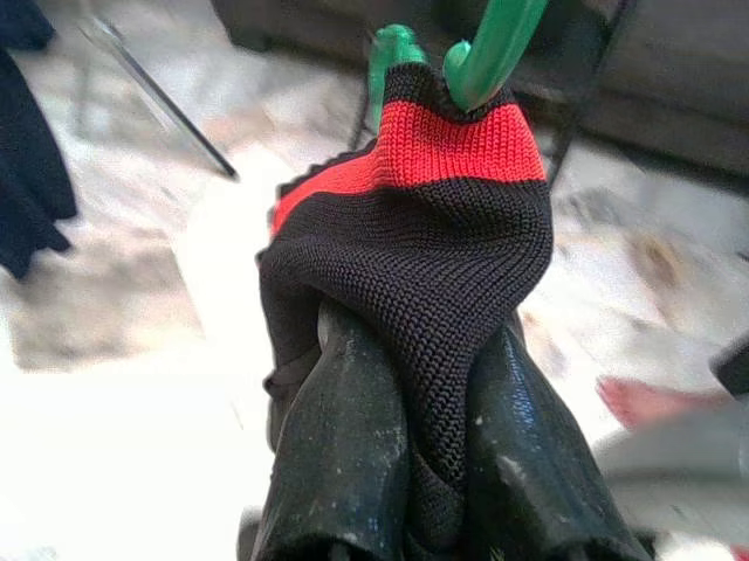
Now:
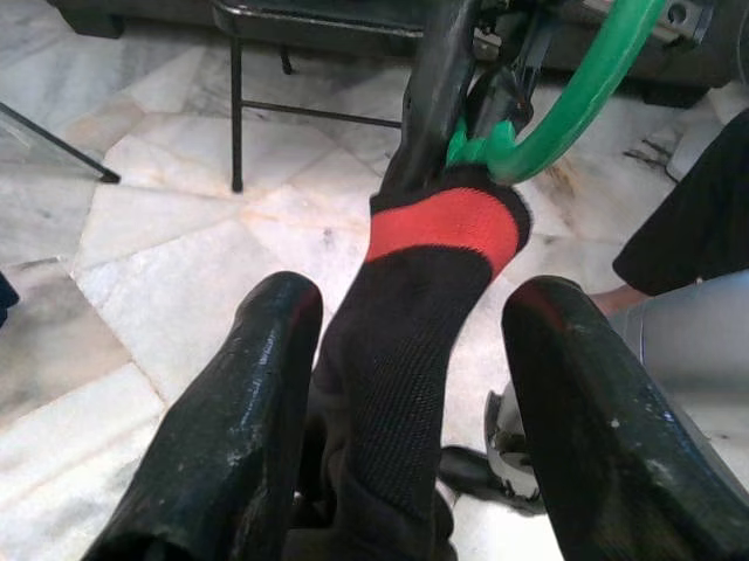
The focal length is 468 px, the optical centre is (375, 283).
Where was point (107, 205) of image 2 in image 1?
[218, 194]
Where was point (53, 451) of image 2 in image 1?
[117, 405]
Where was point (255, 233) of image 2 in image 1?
hidden
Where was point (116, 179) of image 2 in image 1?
[232, 173]
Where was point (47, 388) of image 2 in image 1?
[127, 346]
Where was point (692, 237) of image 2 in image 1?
out of view
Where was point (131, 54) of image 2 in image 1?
[272, 70]
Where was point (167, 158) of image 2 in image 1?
[282, 165]
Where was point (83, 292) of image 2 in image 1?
[179, 267]
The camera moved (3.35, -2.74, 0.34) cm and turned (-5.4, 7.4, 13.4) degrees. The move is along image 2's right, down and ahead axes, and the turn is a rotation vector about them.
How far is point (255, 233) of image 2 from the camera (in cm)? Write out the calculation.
Match in image 1: hidden, so can't triangulate
Depth: about 96.4 cm
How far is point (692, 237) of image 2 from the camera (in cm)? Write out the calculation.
Match in image 1: out of view, so can't triangulate
Depth: about 63.8 cm
